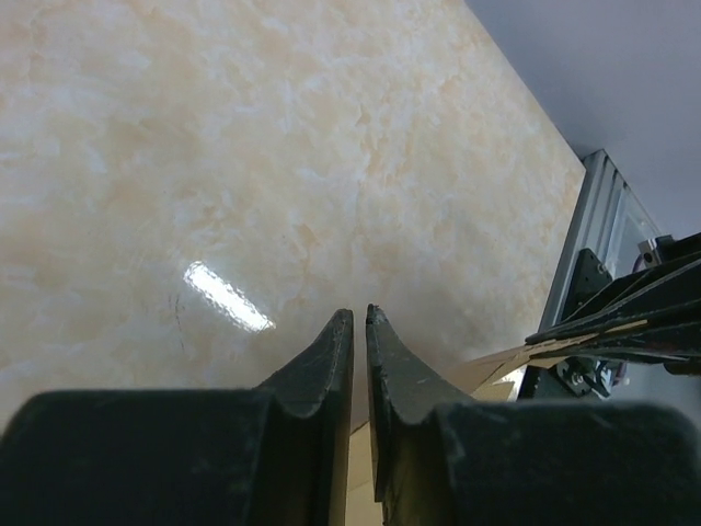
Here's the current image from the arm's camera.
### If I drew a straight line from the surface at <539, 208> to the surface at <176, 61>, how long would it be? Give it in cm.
44.0

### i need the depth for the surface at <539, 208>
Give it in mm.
543

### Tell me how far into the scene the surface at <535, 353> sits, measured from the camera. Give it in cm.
23.0

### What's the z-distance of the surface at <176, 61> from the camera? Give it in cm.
30.7

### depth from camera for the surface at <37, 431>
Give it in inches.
1.3

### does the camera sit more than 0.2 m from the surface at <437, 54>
yes

